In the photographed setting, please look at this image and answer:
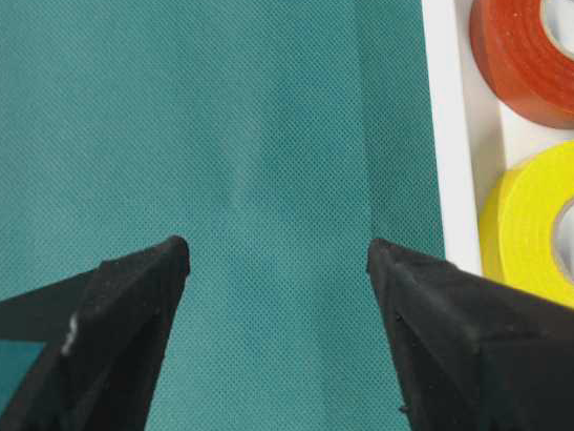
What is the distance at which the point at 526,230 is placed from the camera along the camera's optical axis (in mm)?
229

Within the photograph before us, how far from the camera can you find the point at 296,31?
0.248 m

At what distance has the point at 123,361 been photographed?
0.413 ft

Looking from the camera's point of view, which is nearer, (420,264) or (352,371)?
(420,264)

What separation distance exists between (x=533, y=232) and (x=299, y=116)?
0.090 meters

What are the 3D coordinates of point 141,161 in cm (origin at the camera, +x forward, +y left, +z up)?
(23.3, 5.0, 1.8)

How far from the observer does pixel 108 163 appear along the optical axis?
232 mm

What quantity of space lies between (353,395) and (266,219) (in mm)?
68

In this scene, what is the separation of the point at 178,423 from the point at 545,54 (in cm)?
17.7

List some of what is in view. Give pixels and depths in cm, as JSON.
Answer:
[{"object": "yellow roll", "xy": [568, 226], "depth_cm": 25.1}]

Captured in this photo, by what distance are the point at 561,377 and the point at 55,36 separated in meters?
0.207

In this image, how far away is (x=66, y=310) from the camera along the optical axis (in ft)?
0.329

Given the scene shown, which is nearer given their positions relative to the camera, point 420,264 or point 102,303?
point 102,303

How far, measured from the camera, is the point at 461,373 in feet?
0.329

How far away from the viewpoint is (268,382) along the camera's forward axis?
0.229 metres

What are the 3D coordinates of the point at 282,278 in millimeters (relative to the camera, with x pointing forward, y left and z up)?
(235, 1, -22)

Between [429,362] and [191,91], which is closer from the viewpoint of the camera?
[429,362]

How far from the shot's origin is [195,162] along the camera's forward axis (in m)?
0.236
